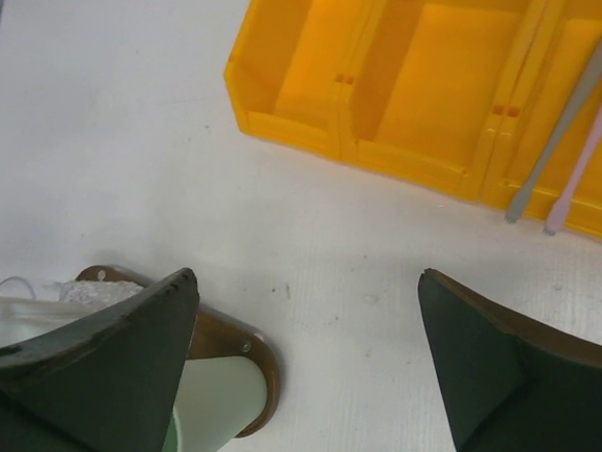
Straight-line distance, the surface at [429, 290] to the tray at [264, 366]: 0.271 meters.
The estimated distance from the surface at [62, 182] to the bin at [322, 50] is 0.415 meters.
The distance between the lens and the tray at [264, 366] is 0.375 meters.
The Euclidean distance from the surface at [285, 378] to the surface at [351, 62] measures 0.290 meters.
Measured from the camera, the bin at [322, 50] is 0.414 meters away.
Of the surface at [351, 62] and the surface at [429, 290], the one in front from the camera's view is the surface at [429, 290].
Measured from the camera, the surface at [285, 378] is 0.390 meters away.
